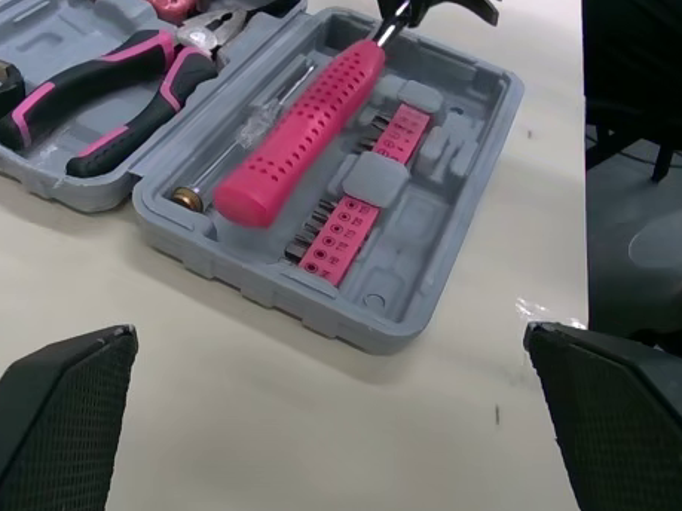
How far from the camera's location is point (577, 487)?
8.8 centimetres

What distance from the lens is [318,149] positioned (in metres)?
0.221

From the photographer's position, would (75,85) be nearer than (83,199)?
No

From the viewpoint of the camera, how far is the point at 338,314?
198mm

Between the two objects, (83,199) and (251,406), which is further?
(83,199)

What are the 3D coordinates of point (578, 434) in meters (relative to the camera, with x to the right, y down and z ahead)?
(0.035, 0.027, 0.088)

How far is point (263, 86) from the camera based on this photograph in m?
0.283

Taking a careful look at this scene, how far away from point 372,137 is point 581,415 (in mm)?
208

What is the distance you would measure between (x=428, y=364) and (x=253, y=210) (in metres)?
0.085

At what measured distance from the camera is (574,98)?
1.197 ft

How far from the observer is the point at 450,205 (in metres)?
0.261

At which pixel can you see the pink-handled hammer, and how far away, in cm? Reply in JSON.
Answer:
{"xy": [305, 129], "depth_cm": 22.0}

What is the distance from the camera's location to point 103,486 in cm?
8.2

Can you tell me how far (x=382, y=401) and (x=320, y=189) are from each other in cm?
9.6

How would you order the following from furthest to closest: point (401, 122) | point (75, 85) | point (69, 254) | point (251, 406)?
point (401, 122)
point (75, 85)
point (69, 254)
point (251, 406)

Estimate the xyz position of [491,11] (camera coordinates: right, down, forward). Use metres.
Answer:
(0.066, -0.108, 0.273)

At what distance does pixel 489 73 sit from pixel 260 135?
0.457 ft

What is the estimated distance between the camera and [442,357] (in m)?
0.220

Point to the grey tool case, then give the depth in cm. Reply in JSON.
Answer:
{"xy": [259, 281], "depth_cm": 20.4}
